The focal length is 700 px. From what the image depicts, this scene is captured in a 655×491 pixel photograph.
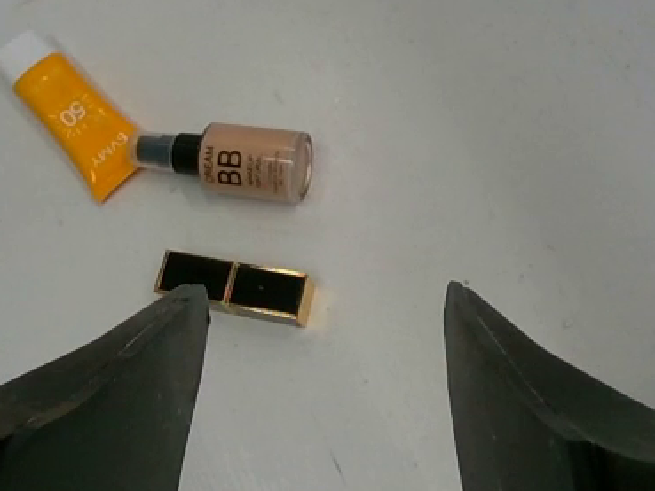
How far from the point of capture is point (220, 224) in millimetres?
377

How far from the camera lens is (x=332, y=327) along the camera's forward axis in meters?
0.351

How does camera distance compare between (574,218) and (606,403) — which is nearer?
(606,403)

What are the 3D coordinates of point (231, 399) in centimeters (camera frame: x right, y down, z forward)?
(-4.7, 7.6, 34.7)

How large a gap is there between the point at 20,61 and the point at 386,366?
274 mm

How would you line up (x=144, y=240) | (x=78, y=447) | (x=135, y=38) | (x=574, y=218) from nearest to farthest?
(x=78, y=447) → (x=574, y=218) → (x=144, y=240) → (x=135, y=38)

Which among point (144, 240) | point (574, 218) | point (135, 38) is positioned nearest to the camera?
point (574, 218)

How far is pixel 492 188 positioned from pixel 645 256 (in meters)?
0.082

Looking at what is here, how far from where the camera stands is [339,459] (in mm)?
331

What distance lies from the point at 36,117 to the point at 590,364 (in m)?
0.338

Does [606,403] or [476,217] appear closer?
[606,403]

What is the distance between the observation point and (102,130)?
38.9cm

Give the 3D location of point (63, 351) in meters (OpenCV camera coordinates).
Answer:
(-0.138, 0.055, 0.368)

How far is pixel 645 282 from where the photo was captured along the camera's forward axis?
0.334 metres

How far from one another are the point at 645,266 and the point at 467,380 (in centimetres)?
25.2

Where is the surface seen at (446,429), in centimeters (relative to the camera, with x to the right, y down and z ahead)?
(5.6, 8.7, 32.7)

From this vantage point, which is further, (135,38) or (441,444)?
(135,38)

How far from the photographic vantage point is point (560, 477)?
70mm

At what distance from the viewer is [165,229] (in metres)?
0.381

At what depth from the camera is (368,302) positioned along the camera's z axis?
0.352 meters

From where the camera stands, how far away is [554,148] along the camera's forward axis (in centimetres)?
36.3

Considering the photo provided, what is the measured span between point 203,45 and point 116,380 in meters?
0.351

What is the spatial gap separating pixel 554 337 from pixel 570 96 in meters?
0.133
